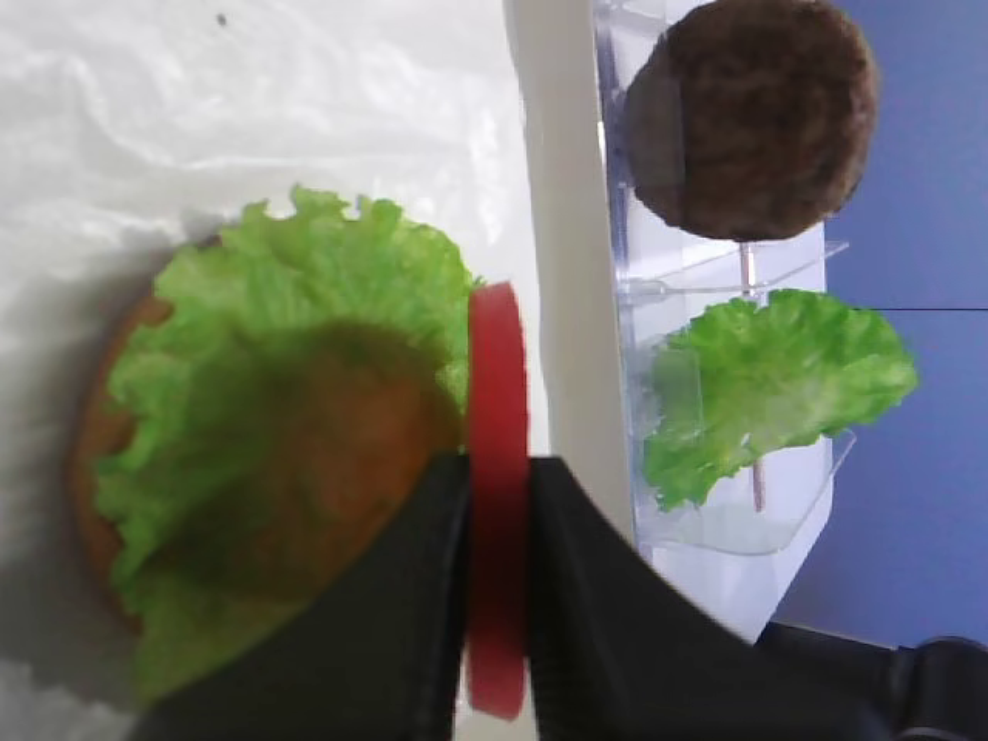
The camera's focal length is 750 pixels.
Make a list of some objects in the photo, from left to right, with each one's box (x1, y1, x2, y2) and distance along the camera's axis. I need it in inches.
- brown burger patty: [68, 295, 462, 601]; 6.5 in
- brown burger bun: [68, 293, 171, 604]; 4.8 in
- green lettuce leaf: [96, 188, 475, 701]; 5.2 in
- clear plastic container: [594, 0, 855, 556]; 13.6 in
- brown burger patty: [625, 0, 878, 241]; 10.6 in
- green lettuce leaf: [644, 290, 919, 509]; 12.1 in

